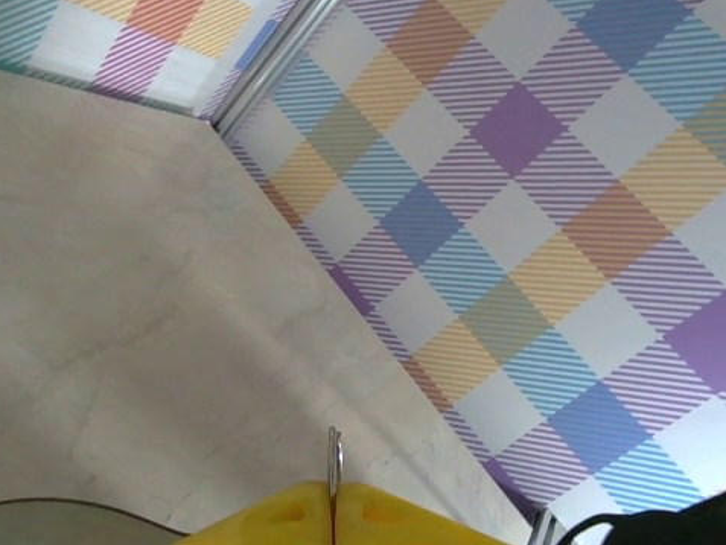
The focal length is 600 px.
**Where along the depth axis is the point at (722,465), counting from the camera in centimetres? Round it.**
72 cm

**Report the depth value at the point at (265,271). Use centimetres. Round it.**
69 cm

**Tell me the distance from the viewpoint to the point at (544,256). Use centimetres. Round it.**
78 cm

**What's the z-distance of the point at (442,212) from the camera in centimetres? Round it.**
84 cm

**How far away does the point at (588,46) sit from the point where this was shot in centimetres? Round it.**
75 cm

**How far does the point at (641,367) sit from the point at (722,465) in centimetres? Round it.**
14 cm

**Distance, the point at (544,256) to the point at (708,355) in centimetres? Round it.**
22 cm

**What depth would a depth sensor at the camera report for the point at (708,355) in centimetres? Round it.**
72 cm

